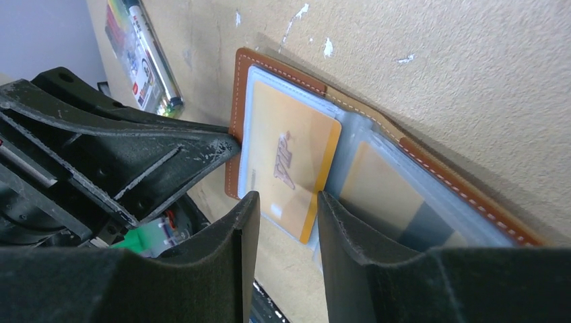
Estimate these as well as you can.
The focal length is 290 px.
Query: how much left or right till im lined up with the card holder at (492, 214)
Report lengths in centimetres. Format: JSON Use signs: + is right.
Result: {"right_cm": 6.6}
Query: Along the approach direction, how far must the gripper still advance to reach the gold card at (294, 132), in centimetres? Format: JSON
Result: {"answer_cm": 2.1}
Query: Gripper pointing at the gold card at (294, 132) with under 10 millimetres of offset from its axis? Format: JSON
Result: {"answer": false}
